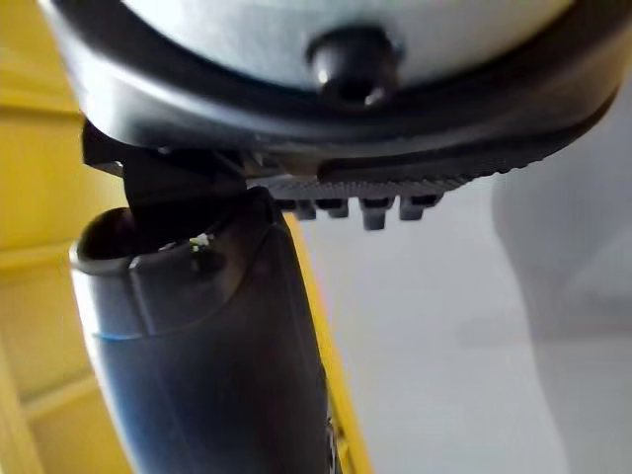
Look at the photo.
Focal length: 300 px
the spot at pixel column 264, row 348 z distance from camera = 0.066 metres
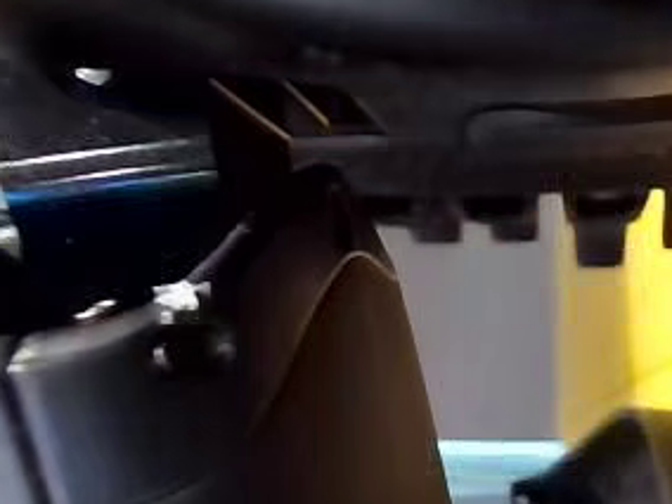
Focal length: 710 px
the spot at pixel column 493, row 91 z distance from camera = 0.067 metres
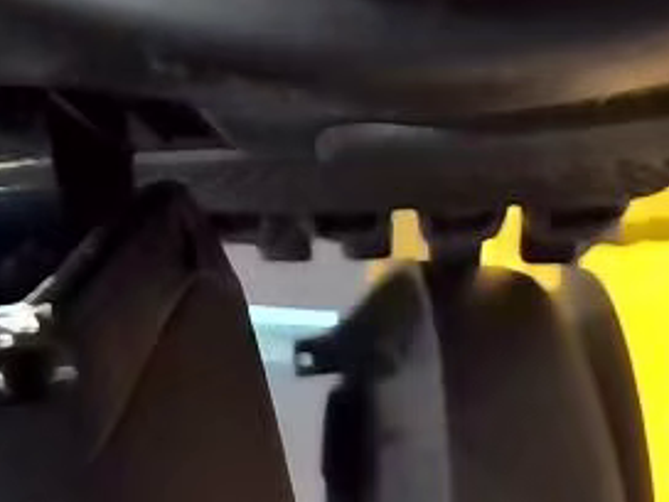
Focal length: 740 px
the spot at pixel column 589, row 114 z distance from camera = 0.070 metres
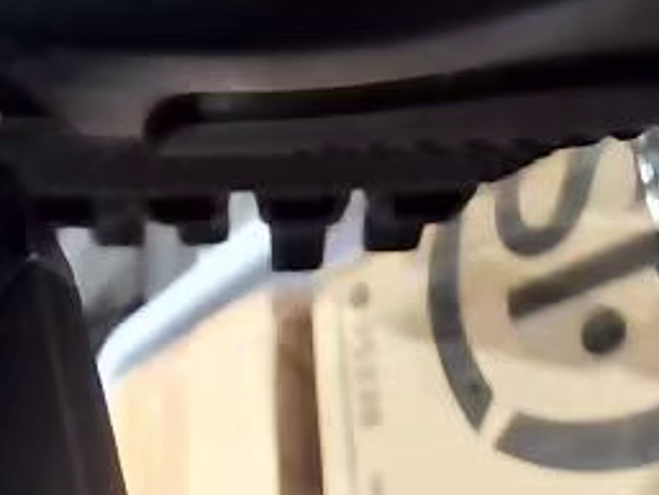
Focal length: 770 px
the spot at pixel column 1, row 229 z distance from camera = 0.059 metres
